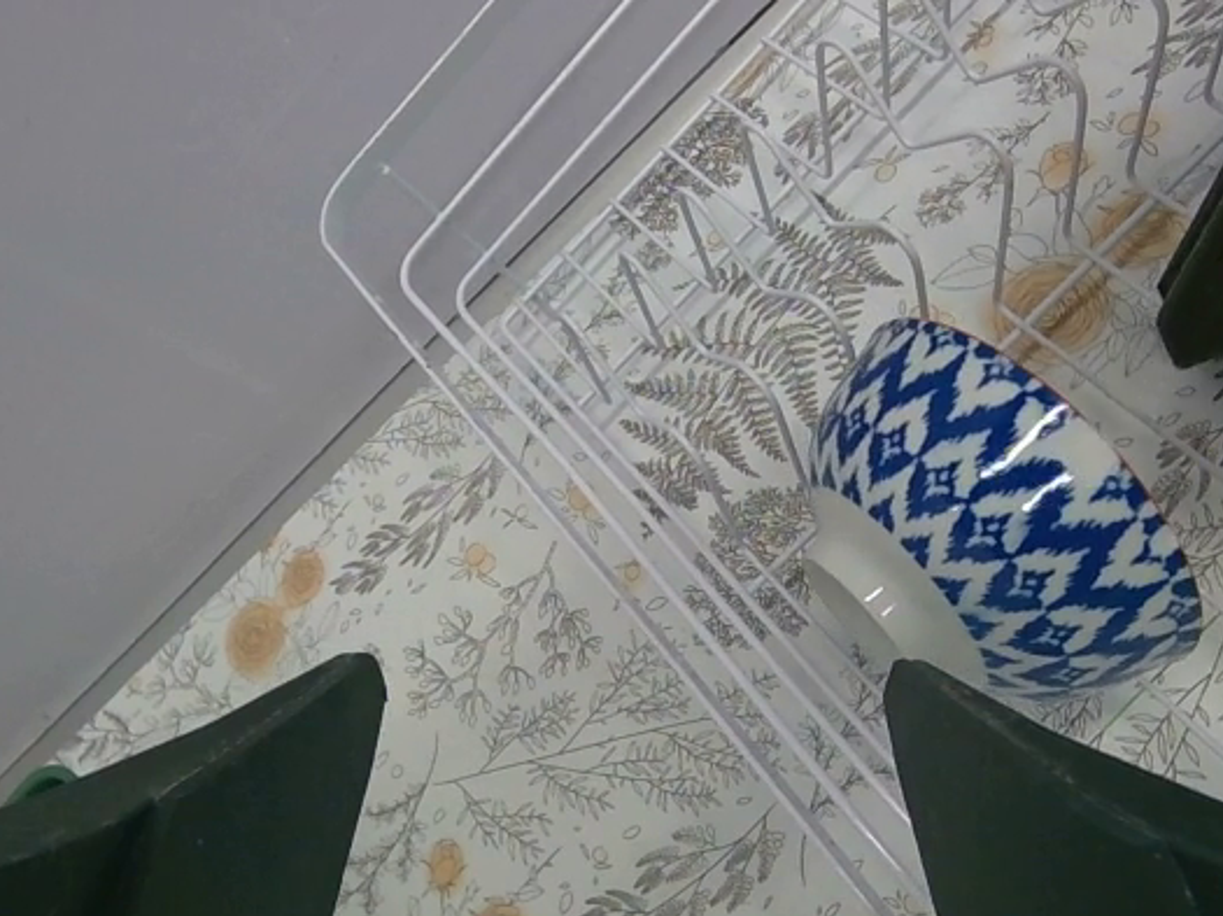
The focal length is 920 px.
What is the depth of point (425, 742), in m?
0.404
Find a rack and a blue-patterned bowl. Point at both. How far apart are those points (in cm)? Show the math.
Rack: at (574, 374), depth: about 41.1 cm
Blue-patterned bowl: at (988, 546), depth: about 20.2 cm
Offset across the image: about 13.5 cm
Depth offset = 41.1 - 20.2 = 20.9 cm
Straight-line distance = sqrt(offset across the image^2 + depth offset^2) = sqrt(13.5^2 + 20.9^2) = 24.9 cm
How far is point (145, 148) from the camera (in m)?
0.330
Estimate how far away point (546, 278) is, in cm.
39.6
